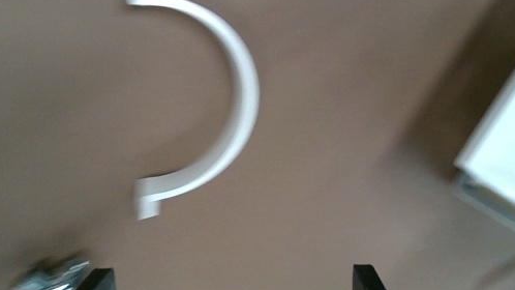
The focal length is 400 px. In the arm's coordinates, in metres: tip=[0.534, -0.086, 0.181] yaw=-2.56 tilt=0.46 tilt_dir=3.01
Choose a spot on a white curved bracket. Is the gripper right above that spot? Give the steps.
White curved bracket: pixel (153, 189)
Going straight down, the gripper lands at: (167, 120)
Offset right in the image ≈ -0.019 m
Offset up in the image ≈ -0.054 m
Image right, in the arm's axes = (cos(yaw), sin(yaw)) = (cos(-2.56), sin(-2.56)) = (-0.836, -0.549)
Image up, in the arm's axes = (-sin(yaw), cos(yaw)) = (0.549, -0.836)
Move = offset right × image right + offset up × image up = -0.019 × (-0.836, -0.549) + (-0.054) × (0.549, -0.836) = (-0.014, 0.056) m
New position = tip + move = (0.534, -0.086) + (-0.014, 0.056) = (0.520, -0.030) m
Length of the move = √((-0.014)² + 0.056²) = 0.058 m
Lined up (within 0.02 m)? 0.058 ≥ 0.02, so no
